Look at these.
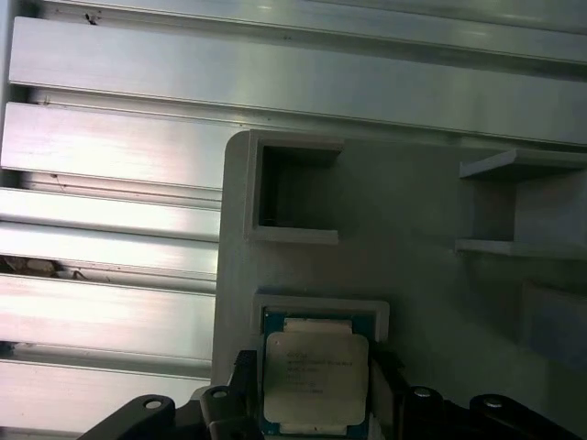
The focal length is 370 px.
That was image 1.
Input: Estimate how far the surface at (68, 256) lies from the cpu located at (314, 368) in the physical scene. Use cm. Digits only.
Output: 12.3
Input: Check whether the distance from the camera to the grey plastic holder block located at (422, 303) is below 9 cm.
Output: no
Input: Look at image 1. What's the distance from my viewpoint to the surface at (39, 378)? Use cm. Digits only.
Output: 16.8
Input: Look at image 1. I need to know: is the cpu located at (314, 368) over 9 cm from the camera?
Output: yes
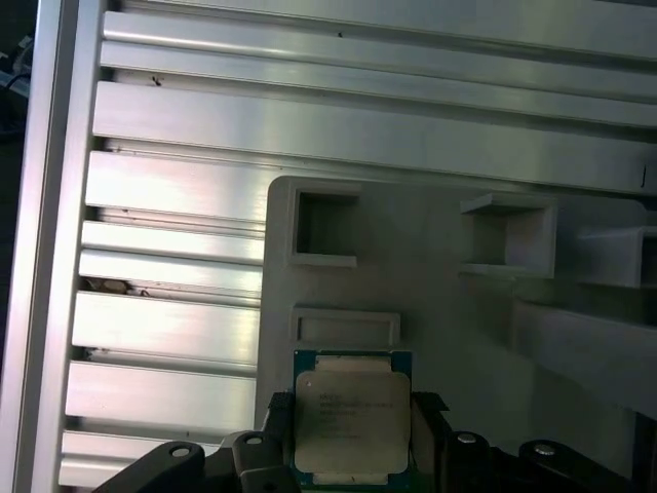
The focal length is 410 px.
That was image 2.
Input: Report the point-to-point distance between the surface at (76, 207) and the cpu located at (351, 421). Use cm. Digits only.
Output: 19.1
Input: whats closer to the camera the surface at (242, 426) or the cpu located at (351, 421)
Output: cpu located at (351, 421)
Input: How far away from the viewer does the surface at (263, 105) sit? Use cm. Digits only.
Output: 23.0
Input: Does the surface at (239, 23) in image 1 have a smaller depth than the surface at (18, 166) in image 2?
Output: yes
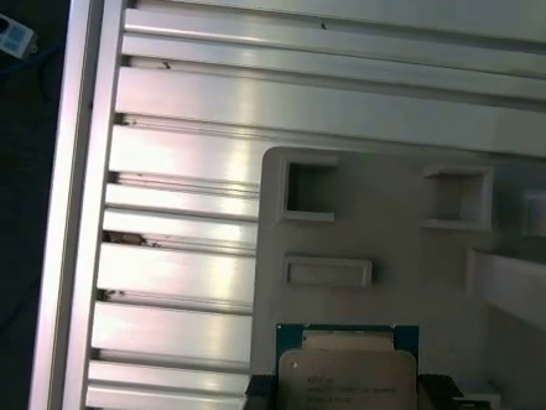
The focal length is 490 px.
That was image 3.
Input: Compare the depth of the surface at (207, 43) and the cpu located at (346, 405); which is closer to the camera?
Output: cpu located at (346, 405)
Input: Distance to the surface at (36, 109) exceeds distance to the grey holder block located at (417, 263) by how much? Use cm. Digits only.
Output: 85.8
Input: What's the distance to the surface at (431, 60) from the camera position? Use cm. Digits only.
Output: 32.7
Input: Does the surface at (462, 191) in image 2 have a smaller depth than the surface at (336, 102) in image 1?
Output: no
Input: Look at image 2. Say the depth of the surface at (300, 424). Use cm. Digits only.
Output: 14.9
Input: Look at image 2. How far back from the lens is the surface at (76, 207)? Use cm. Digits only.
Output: 22.7
